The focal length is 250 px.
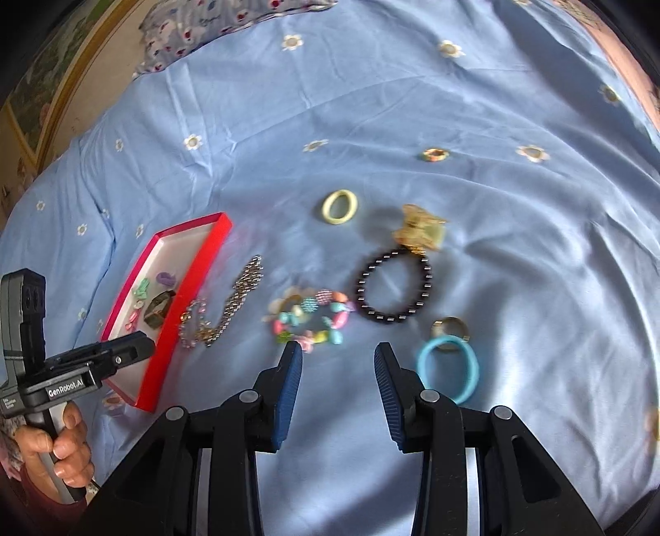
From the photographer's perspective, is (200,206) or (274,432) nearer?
(274,432)

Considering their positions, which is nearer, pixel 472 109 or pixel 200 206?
pixel 472 109

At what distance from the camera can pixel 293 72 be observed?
0.391 metres

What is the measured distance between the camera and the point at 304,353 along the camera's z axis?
0.176 meters

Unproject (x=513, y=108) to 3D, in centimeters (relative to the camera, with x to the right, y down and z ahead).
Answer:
(29.7, -29.1, 26.7)

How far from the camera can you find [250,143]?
465 millimetres

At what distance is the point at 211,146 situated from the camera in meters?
0.475

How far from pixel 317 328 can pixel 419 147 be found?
0.259 metres

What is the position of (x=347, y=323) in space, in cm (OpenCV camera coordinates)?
(0.9, 3.0, 18.0)

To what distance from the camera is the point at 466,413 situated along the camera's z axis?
0.070 m

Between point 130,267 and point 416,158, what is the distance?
0.655m

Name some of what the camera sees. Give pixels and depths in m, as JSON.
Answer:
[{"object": "blue floral bedsheet", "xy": [413, 103], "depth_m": 0.336}]

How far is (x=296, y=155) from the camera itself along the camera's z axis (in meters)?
0.390

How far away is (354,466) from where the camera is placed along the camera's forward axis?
4.39 inches

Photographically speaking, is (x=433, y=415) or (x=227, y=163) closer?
(x=433, y=415)

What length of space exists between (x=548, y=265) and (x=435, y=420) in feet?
0.486

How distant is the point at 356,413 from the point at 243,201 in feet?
1.156

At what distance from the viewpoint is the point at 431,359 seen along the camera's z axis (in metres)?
0.137
